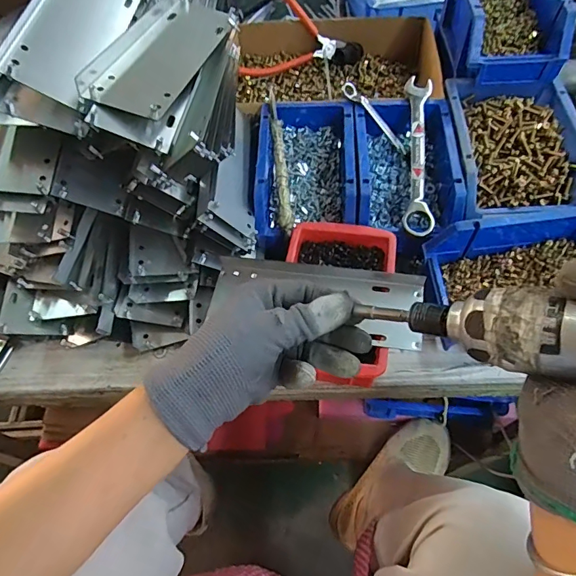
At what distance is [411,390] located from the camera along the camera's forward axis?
39.4 centimetres

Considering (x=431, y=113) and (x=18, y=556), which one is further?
(x=431, y=113)

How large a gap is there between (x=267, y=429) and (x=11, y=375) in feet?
1.394

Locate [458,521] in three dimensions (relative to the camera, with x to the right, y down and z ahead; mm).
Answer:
(115, 159, 292)

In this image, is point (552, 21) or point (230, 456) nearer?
point (552, 21)

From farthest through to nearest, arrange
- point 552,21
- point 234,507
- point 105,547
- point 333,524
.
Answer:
point 234,507
point 333,524
point 552,21
point 105,547

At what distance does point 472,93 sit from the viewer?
47.6 cm

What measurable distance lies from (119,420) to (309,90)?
492 mm

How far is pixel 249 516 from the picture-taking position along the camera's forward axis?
999mm

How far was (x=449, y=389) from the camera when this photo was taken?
1.288 feet

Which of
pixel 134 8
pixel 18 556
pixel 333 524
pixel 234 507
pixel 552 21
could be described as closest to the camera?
pixel 18 556

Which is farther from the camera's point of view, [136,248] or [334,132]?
[334,132]

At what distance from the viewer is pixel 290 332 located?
27.5 centimetres

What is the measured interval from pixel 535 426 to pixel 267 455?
0.583m

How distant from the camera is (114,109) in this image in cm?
33.1

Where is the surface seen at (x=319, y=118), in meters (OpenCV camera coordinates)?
(0.036, -0.194, 0.493)

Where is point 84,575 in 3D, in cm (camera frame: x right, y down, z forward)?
(-15.3, 21.7, 32.5)

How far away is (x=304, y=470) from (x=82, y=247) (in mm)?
836

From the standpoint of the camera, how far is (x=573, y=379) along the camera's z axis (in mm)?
194

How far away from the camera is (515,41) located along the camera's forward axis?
1.563 feet

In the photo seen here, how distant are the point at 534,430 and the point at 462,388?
0.182 metres

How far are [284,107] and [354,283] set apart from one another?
0.237 m

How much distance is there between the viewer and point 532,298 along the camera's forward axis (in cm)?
20.2
